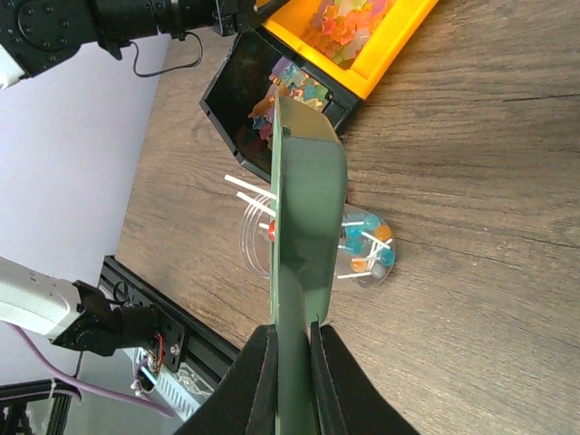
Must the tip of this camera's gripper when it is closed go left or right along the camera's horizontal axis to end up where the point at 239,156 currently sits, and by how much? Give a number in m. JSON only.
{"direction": "left", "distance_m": 0.052}

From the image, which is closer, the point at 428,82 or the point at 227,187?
the point at 428,82

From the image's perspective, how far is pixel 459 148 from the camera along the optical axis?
29.2 centimetres

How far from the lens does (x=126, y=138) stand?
78.5cm

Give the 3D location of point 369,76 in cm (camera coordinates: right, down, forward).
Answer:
(7.4, -12.9, 32.3)

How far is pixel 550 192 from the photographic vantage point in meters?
0.24

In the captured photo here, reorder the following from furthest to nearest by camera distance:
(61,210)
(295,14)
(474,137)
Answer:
(61,210) > (295,14) > (474,137)

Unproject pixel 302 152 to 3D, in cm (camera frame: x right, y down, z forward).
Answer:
(0.4, -2.1, 11.3)

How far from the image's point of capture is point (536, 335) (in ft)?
0.77

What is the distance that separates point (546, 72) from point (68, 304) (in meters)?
0.55

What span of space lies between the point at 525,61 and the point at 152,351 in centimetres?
59.5

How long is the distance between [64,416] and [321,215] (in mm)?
965

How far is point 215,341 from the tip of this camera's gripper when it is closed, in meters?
0.41

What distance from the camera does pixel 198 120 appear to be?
1.994 feet

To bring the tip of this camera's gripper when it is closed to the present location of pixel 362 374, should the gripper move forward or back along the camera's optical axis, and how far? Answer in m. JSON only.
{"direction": "back", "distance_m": 0.029}

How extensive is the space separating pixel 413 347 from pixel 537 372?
0.279ft

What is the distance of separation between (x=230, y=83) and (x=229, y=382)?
433 mm

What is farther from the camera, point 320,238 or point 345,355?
point 320,238

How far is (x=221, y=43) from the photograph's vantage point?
1.964 feet

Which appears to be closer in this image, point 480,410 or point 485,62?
point 480,410

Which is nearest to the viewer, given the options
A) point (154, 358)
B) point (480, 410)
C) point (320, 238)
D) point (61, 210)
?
point (320, 238)

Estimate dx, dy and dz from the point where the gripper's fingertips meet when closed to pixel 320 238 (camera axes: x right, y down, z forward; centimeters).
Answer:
(0.9, -2.7, 2.4)

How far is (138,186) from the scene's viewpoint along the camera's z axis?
741 mm

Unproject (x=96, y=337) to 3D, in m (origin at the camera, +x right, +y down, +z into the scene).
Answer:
(-0.260, 0.163, 0.476)

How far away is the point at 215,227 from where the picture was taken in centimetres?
51.7

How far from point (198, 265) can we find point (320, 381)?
0.49m

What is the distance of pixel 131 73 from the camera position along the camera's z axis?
77.2cm
